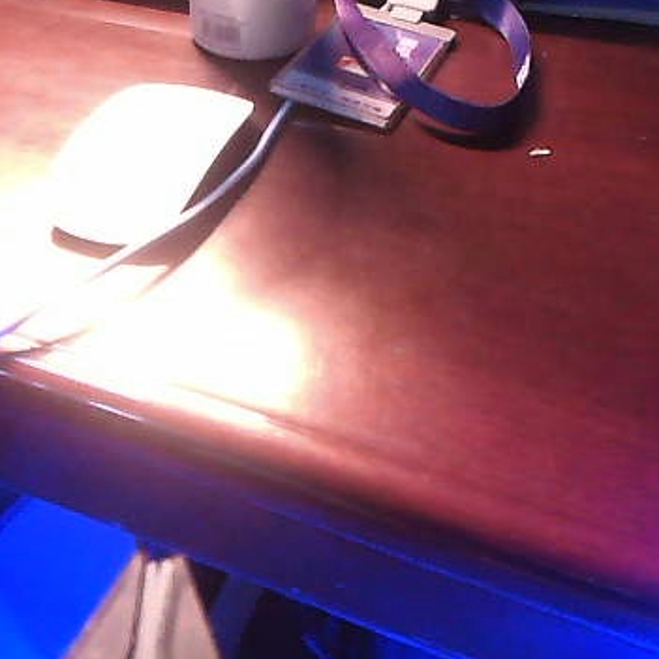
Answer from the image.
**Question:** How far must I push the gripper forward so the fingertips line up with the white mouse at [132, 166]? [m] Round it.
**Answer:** 0.23 meters

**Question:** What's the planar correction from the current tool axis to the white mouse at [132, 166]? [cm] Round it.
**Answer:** left 4 centimeters; down 6 centimeters

